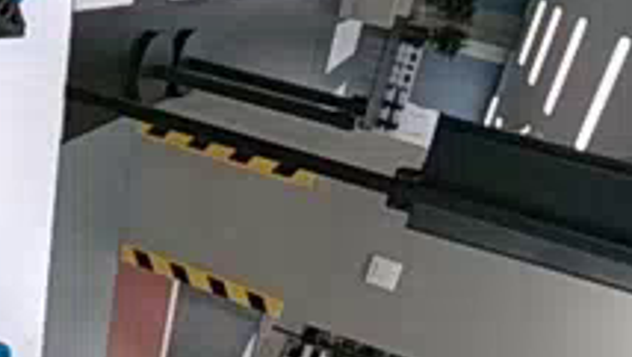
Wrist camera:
[request] Camera-to-surface at column 267, row 193 range?
[A] 259 cm
[B] 60 cm
[C] 159 cm
[D] 97 cm
[reply] [A]
[request] The surface at column 311, row 69 — depth?
[A] 1270 cm
[B] 2702 cm
[C] 597 cm
[D] 5749 cm
[reply] [C]
[request] So how far away from us is the surface at column 140, row 163 in this picture?
[A] 266 cm
[B] 136 cm
[C] 523 cm
[reply] [A]
[request] What's the depth to the surface at column 344, row 320?
[A] 380 cm
[B] 267 cm
[reply] [B]
[request] how far is the surface at column 246, row 119 from the surface at column 267, row 193 in real life
[A] 44 cm
[B] 25 cm
[reply] [A]
[request] How far is the surface at column 252, row 128 from me, looking through this camera?
[A] 279 cm
[B] 554 cm
[reply] [A]
